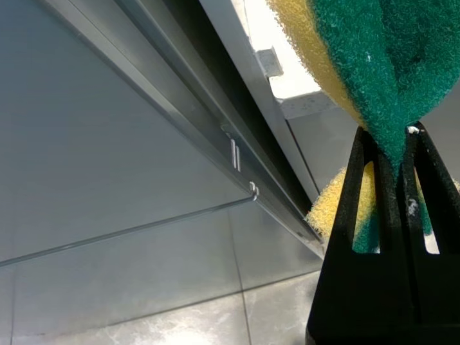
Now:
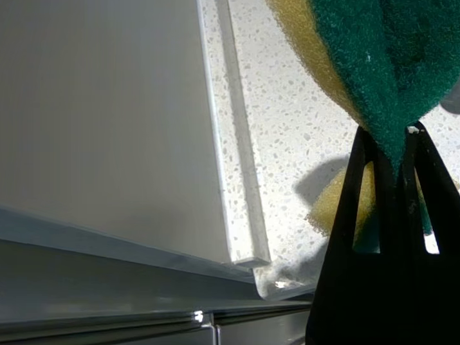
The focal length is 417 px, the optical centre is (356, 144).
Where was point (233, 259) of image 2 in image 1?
[255, 47]
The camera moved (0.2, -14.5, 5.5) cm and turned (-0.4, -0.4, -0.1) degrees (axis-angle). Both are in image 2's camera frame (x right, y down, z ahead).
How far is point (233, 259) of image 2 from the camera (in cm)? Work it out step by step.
Same point in image 1: (255, 47)
Lens distortion: small
Corrected for the turn = (255, 47) rotated by (0.4, 0.4, 0.1) degrees = (258, 44)
Disparity in y = 44 - 259 = -215 px
Pixels from centre = 44 - 144 = -100 px
Depth = (focal length · move down - pixels from centre · move ahead) / disparity = (417 · (-14.5) - (-100) · 5.5) / (-215) = (-6046.5 - (-550)) / (-215) = -5496.5 / (-215) = 25.6 cm
